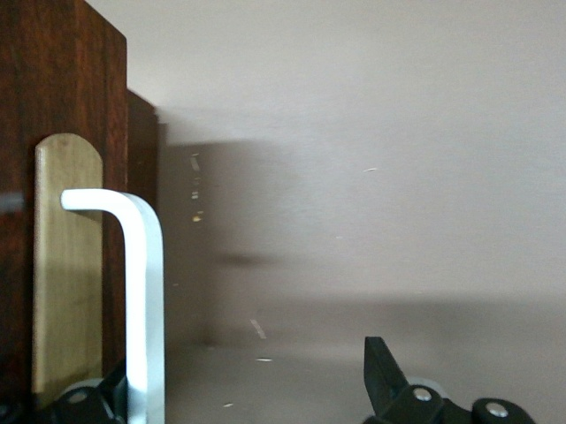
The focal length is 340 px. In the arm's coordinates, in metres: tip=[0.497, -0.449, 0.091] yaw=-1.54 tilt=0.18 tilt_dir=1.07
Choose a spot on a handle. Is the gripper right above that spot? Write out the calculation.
Handle: at (138, 220)
Going straight down, the gripper lands at: (292, 297)
Offset right in the image ~ -0.029 m
Offset up in the image ~ 0.061 m
Image right, in the arm's axes = (cos(yaw), sin(yaw)) = (cos(-1.54), sin(-1.54)) = (0.031, -1.000)
Image up, in the arm's axes = (-sin(yaw), cos(yaw)) = (1.000, 0.031)
Move = offset right * image right + offset up * image up = -0.029 * (0.031, -1.000) + 0.061 * (1.000, 0.031) = (0.060, 0.031) m
New position = tip + move = (0.497, -0.449) + (0.060, 0.031) = (0.557, -0.418) m
Distance to move = sqrt(0.060**2 + 0.031**2) = 0.068 m
Lined up (within 0.02 m)? 0.068 >= 0.02, so no
